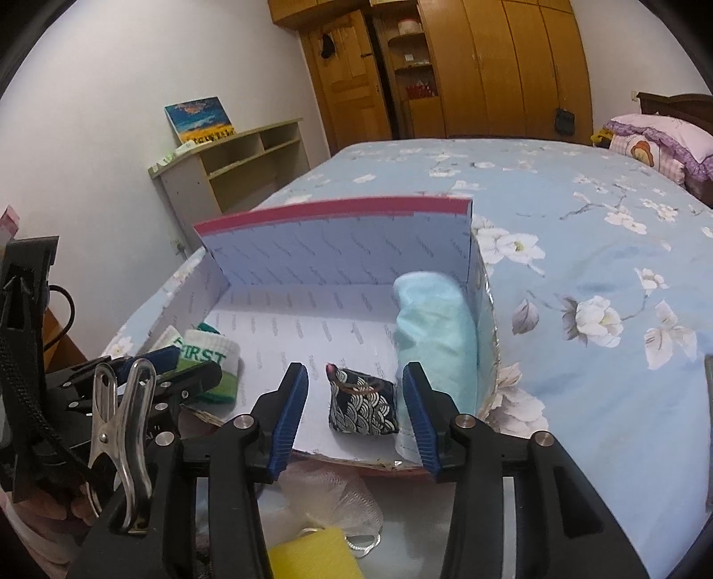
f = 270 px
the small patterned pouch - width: 3.5 centimetres
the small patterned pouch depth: 13.7 centimetres
